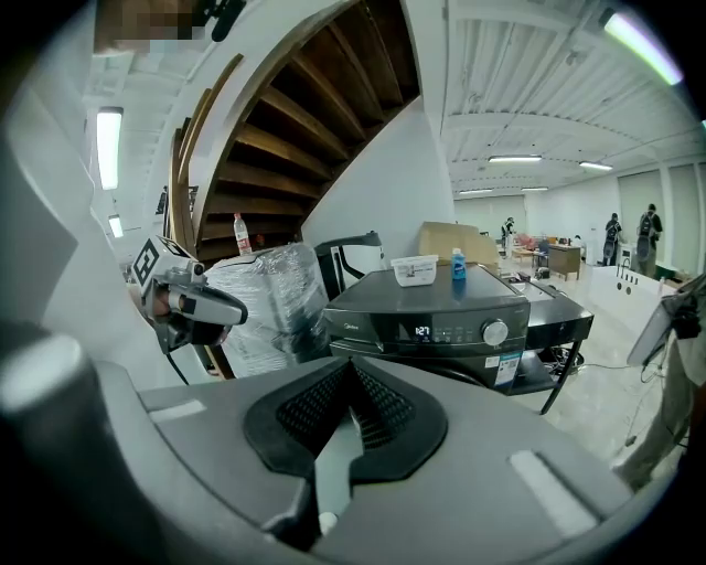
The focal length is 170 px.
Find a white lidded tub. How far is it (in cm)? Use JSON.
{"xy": [415, 269], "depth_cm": 56.3}
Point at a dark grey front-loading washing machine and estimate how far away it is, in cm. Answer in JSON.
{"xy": [441, 313], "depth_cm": 36.9}
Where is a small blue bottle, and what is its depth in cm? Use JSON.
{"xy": [457, 265], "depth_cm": 54.9}
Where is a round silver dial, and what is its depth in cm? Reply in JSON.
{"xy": [495, 330], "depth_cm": 31.1}
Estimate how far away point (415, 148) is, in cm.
141.8
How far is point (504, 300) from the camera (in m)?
0.328
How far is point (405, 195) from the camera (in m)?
1.612
